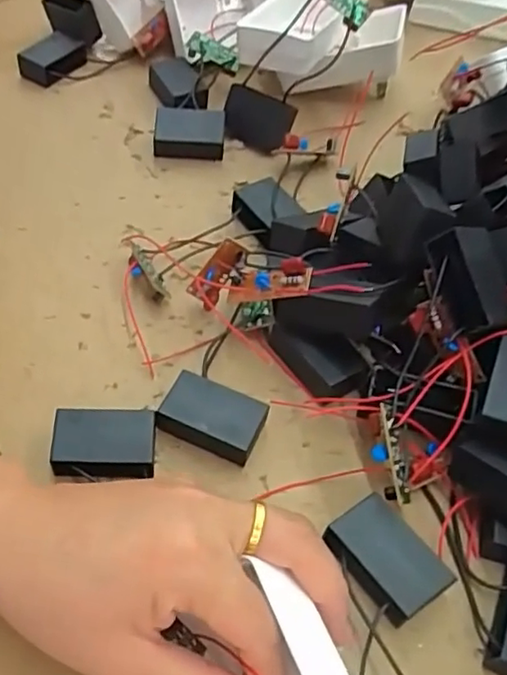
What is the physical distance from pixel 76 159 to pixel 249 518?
0.32m

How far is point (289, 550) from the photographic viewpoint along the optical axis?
0.21 m

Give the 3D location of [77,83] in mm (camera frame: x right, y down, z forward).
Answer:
(-141, -194, 481)

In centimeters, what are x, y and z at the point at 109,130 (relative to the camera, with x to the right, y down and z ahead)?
(-10.9, -14.9, 45.4)

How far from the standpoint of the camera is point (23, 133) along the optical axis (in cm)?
44.3

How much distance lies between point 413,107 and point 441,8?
0.420 ft

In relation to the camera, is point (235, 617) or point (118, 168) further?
point (118, 168)

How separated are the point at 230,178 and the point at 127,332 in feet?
0.49

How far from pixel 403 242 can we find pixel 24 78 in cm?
33.9

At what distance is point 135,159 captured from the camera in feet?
1.43

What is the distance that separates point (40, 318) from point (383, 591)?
22.6 cm

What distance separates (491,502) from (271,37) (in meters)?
0.33

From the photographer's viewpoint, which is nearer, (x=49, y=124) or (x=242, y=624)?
(x=242, y=624)

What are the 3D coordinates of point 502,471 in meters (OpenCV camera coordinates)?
(0.101, 0.057, 0.262)

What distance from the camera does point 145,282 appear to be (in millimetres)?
356

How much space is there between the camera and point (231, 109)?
45.8 cm

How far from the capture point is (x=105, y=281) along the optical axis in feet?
1.18

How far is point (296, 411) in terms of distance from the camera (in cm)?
30.8

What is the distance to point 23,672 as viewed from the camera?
217 millimetres

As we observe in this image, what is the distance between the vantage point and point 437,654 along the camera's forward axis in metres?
0.24
